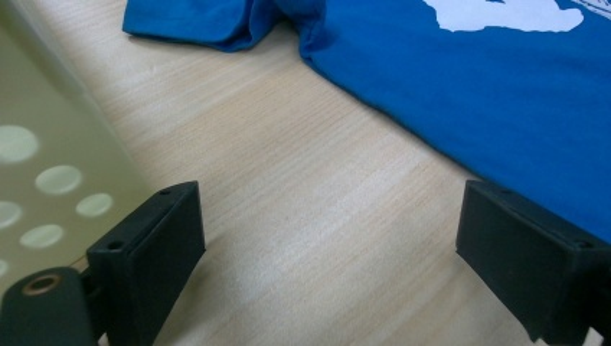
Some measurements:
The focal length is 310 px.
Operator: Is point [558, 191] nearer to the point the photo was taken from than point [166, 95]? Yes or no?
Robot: yes
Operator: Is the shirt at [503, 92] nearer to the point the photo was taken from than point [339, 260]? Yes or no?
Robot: no
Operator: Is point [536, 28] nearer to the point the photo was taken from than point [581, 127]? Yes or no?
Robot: no
